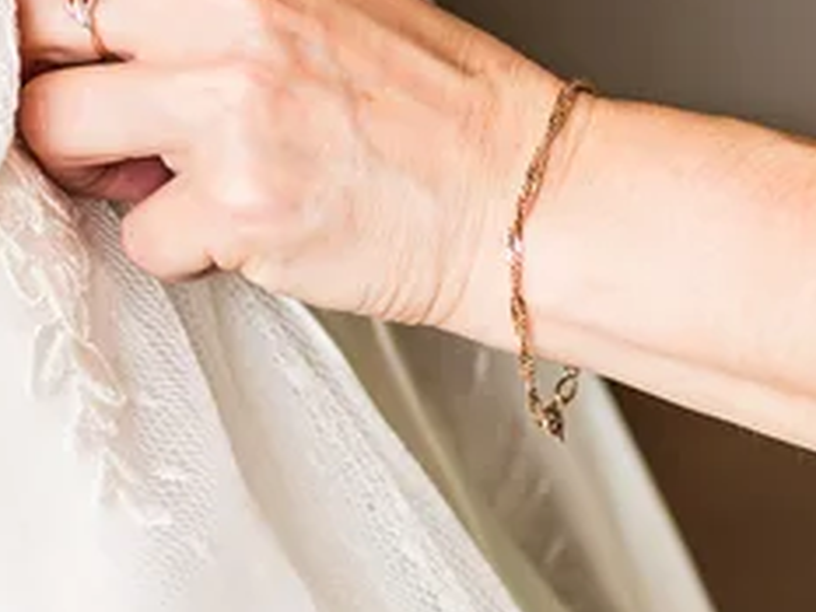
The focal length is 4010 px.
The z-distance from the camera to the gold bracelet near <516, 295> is 82.3 centimeters.
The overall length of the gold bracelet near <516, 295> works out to 7.2 centimeters.
